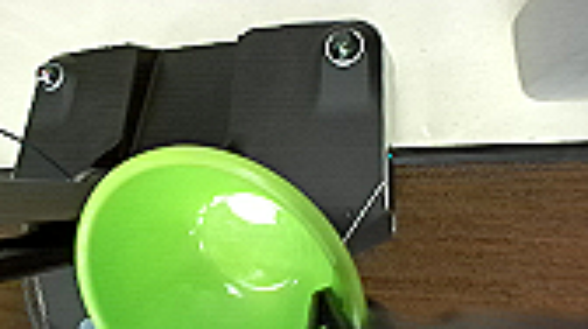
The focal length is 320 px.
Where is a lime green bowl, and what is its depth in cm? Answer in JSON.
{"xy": [211, 250], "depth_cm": 16.8}
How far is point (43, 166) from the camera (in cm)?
55.4
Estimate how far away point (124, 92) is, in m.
0.553
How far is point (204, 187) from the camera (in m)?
0.155
